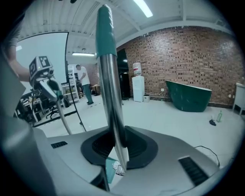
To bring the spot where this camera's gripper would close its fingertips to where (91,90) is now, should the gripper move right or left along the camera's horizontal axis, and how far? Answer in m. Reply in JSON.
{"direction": "left", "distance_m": 2.672}

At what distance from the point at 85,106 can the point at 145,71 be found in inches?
99.07

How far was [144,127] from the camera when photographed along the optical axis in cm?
79.3

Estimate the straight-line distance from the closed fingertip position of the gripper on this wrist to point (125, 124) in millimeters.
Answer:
925

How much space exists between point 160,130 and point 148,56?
79.36 inches

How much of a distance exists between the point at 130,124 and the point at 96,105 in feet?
4.856

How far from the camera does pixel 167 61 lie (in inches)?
48.42

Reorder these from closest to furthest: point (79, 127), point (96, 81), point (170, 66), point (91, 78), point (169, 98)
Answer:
point (79, 127) → point (170, 66) → point (169, 98) → point (96, 81) → point (91, 78)

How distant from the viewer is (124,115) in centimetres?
122.0

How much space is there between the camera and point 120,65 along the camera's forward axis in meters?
1.600

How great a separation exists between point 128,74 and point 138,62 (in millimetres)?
614

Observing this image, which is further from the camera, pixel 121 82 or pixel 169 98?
pixel 121 82

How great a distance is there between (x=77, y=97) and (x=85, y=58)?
2715 millimetres

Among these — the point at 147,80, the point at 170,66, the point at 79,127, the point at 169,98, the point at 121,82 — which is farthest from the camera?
the point at 121,82

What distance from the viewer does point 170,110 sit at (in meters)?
1.079

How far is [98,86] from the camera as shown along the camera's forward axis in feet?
13.496

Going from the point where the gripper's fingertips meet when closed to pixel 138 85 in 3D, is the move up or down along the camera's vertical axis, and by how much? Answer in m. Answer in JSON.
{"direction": "up", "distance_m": 0.424}

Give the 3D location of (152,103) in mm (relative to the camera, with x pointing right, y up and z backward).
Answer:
(934, -189, -1592)

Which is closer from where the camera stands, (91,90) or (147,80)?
(147,80)

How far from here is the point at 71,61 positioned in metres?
2.781

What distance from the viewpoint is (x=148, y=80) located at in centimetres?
178.2

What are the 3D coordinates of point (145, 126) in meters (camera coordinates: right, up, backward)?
(0.390, -0.459, -0.809)

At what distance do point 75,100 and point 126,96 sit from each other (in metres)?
2.892

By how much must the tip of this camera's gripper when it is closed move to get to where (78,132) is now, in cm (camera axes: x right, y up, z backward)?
(-69.3, -53.2, -64.6)

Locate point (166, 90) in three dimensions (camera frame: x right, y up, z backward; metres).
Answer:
(1.387, 0.213, -1.474)

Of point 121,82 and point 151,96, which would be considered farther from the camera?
point 121,82

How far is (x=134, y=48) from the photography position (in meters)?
1.728
